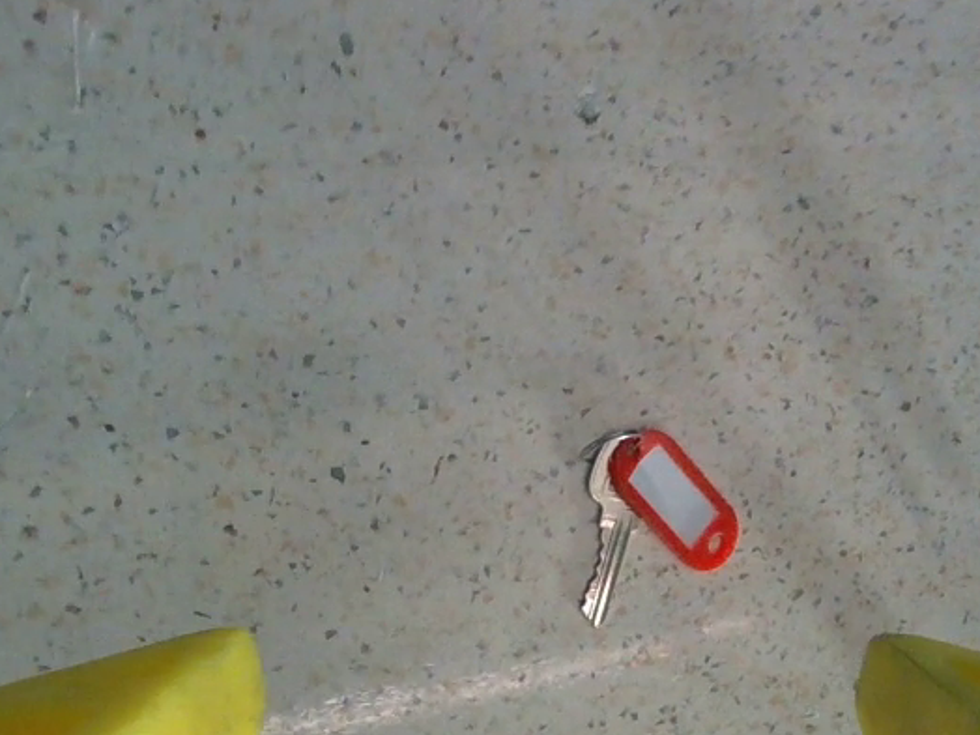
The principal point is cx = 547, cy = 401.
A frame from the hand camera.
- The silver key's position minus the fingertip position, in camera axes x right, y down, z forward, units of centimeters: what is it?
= 1.8, 0.0, 11.0
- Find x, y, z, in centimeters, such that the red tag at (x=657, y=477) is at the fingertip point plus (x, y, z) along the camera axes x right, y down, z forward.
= 3.0, -1.3, 11.2
